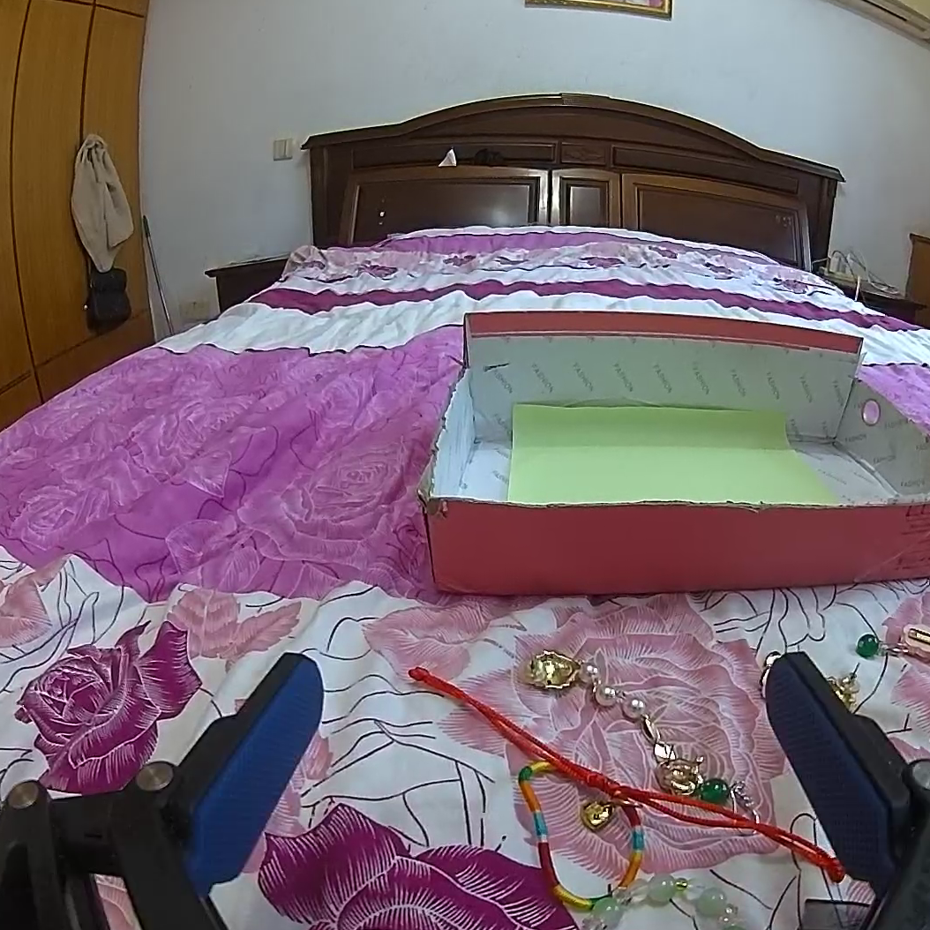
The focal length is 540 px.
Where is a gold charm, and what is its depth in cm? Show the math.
Pixel: (550, 668)
Endpoints: (527, 663), (578, 680)
Apparent size = sqrt((578 - 527)**2 + (680 - 663)**2) = 54 px
Physical size ~ 1.9 cm
Depth = focal length * physical size / apparent size = 540 * 1.9 / 54 = 19.0 cm
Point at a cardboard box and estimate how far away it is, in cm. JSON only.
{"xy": [898, 521], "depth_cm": 20.2}
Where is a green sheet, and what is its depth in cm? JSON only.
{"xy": [570, 453], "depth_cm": 33.4}
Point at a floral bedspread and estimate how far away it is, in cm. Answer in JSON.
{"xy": [212, 509], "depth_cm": 26.6}
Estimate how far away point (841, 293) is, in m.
1.28
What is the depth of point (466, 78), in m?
1.49
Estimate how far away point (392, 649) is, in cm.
18.8
